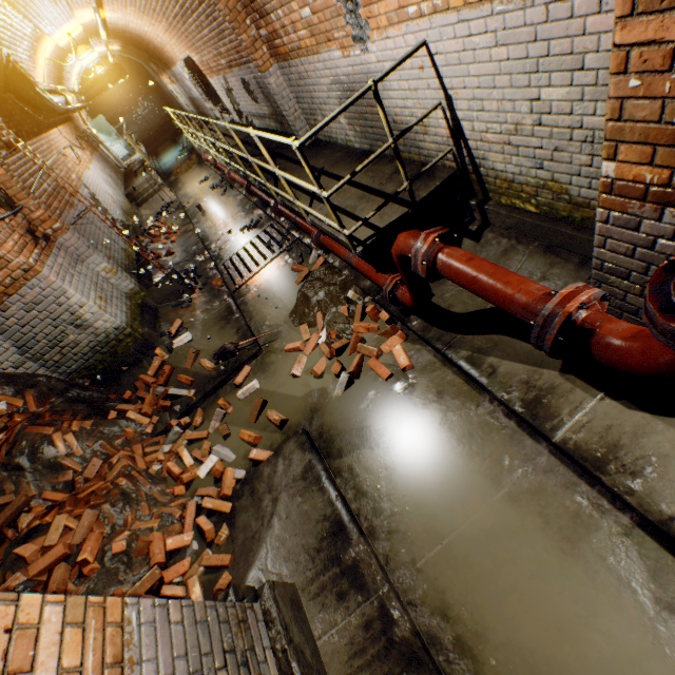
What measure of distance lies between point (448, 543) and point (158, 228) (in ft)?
36.4

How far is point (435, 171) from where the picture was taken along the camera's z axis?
12.8 ft

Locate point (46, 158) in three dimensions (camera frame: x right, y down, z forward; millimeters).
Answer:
(-6565, -4039, 7625)

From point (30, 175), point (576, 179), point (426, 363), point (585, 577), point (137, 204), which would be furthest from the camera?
point (137, 204)

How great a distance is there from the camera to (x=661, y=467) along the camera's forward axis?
2203 mm

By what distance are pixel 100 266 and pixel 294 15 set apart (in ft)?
15.8

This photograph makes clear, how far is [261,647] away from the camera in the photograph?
218cm

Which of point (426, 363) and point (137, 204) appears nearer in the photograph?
point (426, 363)

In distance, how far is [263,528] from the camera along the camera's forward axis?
319cm

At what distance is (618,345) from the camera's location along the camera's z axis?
144 cm

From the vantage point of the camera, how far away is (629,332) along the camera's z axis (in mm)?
1435

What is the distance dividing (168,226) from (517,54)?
1025 centimetres

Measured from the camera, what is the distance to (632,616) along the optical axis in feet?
6.56

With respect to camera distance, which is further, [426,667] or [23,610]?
[426,667]

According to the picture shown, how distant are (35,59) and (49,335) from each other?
336 inches

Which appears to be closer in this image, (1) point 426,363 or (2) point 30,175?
(1) point 426,363

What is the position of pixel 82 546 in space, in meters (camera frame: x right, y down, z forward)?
(-2.57, 2.11, 3.41)

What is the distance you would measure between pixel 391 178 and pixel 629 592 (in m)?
4.31

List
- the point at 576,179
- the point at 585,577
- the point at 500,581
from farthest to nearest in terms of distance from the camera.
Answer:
the point at 576,179, the point at 500,581, the point at 585,577

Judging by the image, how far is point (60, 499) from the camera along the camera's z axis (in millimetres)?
4090

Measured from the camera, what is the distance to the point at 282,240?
670 cm

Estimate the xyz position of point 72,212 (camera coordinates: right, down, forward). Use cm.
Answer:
(-535, -252, 681)

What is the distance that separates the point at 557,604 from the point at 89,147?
18.1 metres
